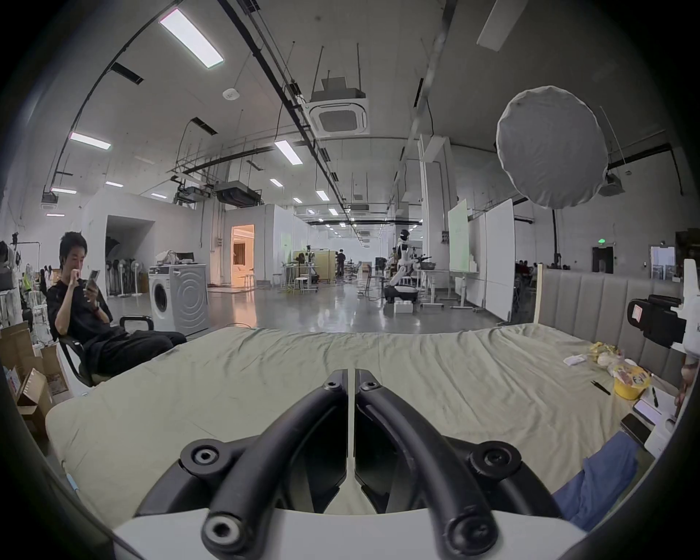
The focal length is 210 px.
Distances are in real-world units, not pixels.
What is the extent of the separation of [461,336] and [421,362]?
1.247 feet

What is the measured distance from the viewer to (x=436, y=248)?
5667 millimetres

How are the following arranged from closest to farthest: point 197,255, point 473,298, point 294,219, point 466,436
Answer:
point 466,436 → point 473,298 → point 197,255 → point 294,219

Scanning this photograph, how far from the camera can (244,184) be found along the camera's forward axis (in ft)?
20.93

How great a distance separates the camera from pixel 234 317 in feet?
10.91

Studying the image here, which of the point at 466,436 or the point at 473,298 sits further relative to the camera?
the point at 473,298

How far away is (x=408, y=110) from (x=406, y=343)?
5788mm

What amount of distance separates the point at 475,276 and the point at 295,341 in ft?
12.58

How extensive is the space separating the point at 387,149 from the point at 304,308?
18.766 feet

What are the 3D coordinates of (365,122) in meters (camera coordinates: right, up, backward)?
(0.262, 2.681, -2.841)

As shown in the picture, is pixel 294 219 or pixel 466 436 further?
pixel 294 219

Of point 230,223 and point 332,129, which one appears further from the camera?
point 230,223

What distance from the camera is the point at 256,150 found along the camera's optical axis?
410.4 centimetres

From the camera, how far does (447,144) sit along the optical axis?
5381mm

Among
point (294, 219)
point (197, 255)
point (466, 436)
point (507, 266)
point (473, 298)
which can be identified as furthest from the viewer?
point (294, 219)

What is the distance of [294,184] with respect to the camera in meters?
7.46

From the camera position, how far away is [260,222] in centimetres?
678.7

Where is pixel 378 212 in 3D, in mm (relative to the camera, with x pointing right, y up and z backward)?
(1139, 2744, -7925)

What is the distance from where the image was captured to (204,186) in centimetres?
566.1

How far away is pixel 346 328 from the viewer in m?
2.87

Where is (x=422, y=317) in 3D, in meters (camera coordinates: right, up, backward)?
(1.176, -0.602, -3.230)

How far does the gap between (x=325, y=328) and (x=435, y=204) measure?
5000mm

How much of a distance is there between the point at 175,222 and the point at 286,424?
8175 millimetres
